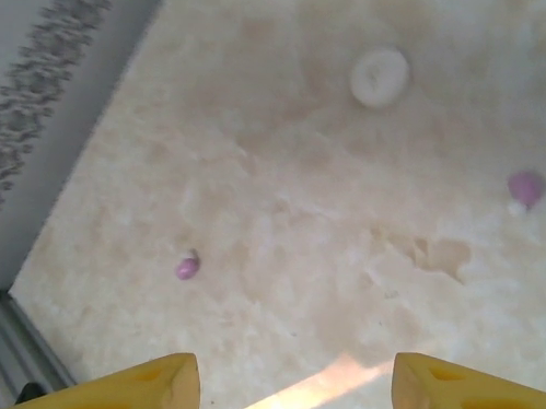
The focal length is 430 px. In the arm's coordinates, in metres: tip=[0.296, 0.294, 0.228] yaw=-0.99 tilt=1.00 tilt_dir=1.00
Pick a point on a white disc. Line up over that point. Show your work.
White disc: pixel (380, 77)
Going straight down, the gripper lands at: (483, 390)
Offset right in the image ≈ -0.032 m
Offset up in the image ≈ 0.232 m
Image right, in the arm's axes = (cos(yaw), sin(yaw)) = (cos(-0.99), sin(-0.99)) = (0.549, -0.836)
Image up, in the arm's axes = (-sin(yaw), cos(yaw)) = (0.836, 0.549)
Move = offset right × image right + offset up × image up = -0.032 × (0.549, -0.836) + 0.232 × (0.836, 0.549) = (0.176, 0.154) m
New position = tip + move = (0.296, 0.294) + (0.176, 0.154) = (0.472, 0.448) m
Length of the move = √(0.176² + 0.154²) = 0.234 m
Lined up before moving (within 0.02 m)? 0.234 ≥ 0.02, so no
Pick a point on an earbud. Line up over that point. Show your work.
Earbud: pixel (186, 266)
Going straight down, the gripper lands at: (483, 390)
Offset right in the image ≈ -0.243 m
Offset up in the image ≈ 0.114 m
Image right, in the arm's axes = (cos(yaw), sin(yaw)) = (cos(-0.99), sin(-0.99)) = (0.549, -0.836)
Image up, in the arm's axes = (-sin(yaw), cos(yaw)) = (0.836, 0.549)
Move = offset right × image right + offset up × image up = -0.243 × (0.549, -0.836) + 0.114 × (0.836, 0.549) = (-0.038, 0.266) m
New position = tip + move = (0.296, 0.294) + (-0.038, 0.266) = (0.258, 0.560) m
Length of the move = √((-0.038)² + 0.266²) = 0.269 m
Lined up before moving (within 0.02 m)? 0.269 ≥ 0.02, so no
